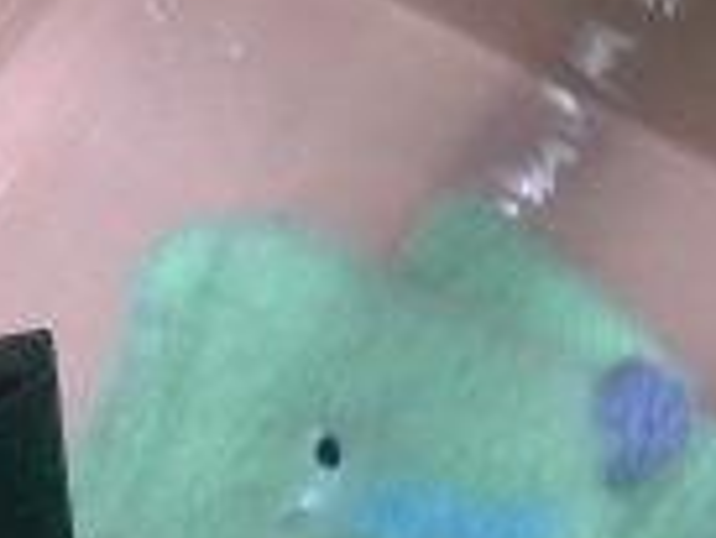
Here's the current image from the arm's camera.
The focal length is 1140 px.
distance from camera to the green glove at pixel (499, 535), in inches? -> 5.7in
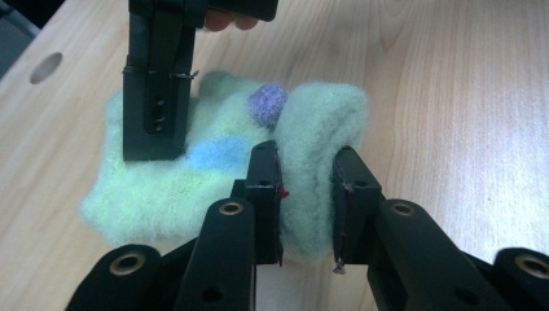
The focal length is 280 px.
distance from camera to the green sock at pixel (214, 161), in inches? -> 3.8in
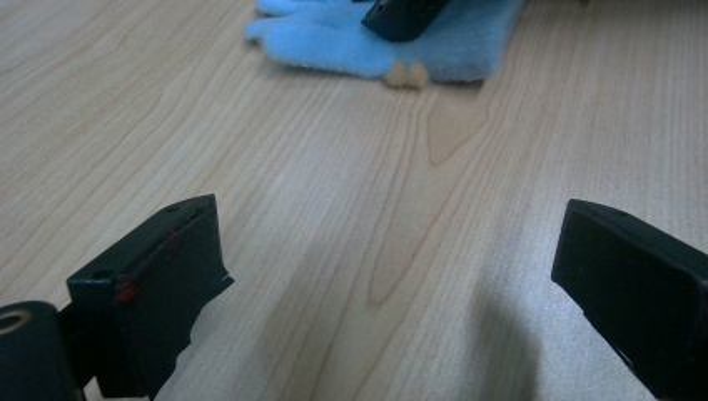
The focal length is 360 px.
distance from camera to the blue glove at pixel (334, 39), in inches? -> 6.6in
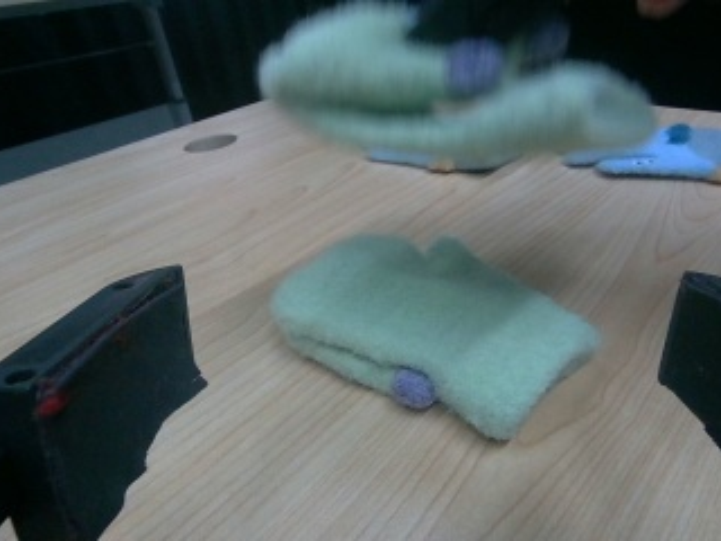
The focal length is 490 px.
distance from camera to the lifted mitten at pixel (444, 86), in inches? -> 5.3in
